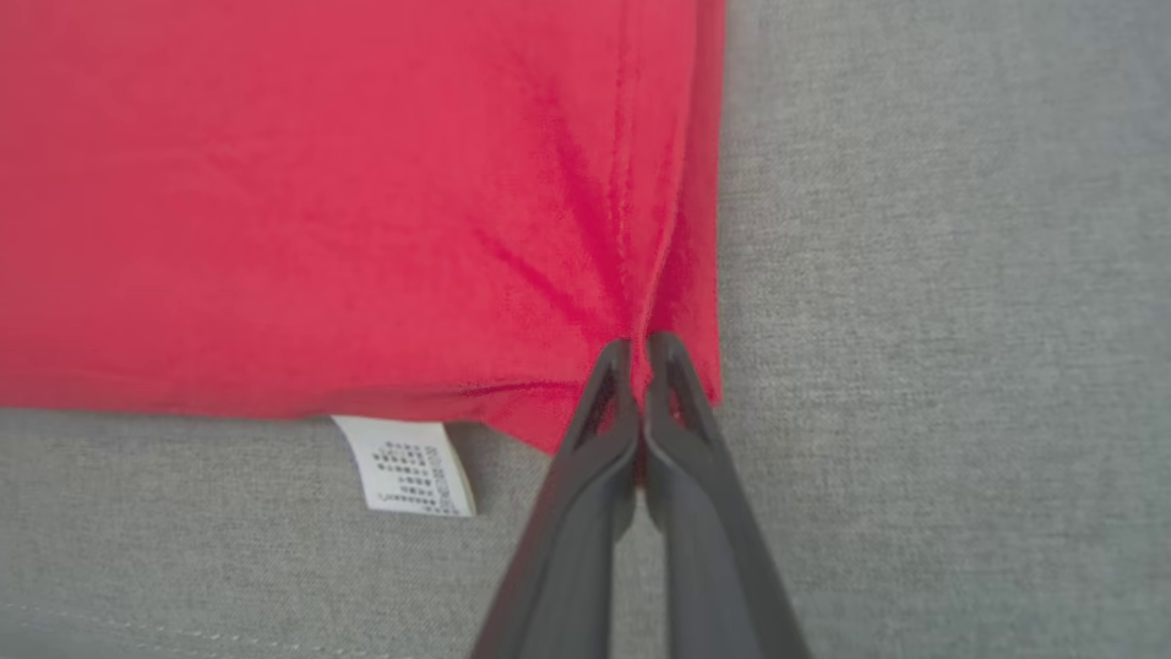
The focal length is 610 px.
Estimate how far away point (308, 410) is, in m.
0.133
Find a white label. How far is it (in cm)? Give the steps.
Position in the image: (409, 464)
Opposite edges: (400, 512), (407, 423)
Size in the image = √((407 − 400)² + (512 − 423)²) = 89 px
Actual size ≈ 1.9 cm
Distance = focal length × actual size / size in the image = 610 × 1.9 / 89 = 13.0 cm
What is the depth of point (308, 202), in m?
0.147
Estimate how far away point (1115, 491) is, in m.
0.097
